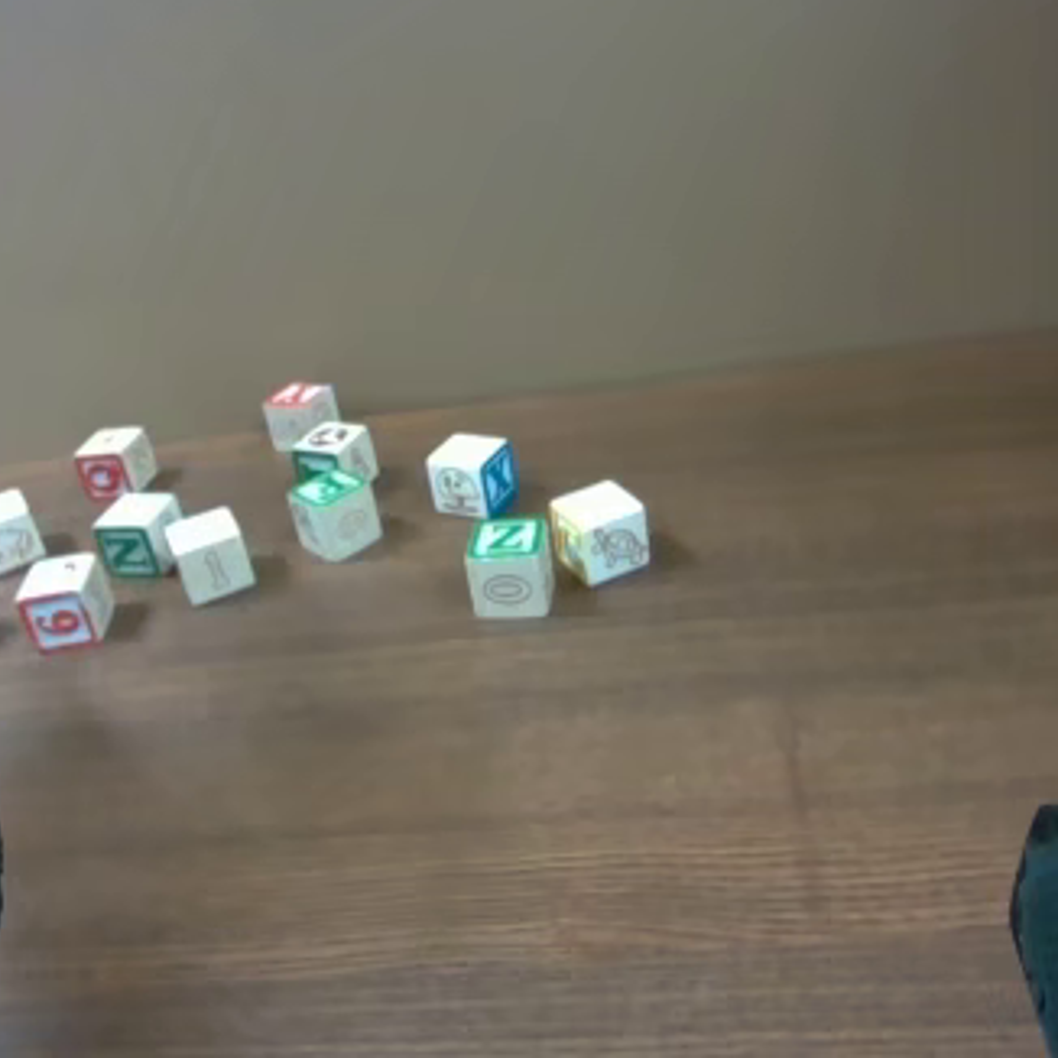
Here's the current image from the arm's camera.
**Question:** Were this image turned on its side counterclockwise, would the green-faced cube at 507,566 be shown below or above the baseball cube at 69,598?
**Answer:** above

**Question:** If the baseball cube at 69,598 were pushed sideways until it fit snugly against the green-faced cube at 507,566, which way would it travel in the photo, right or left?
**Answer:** right

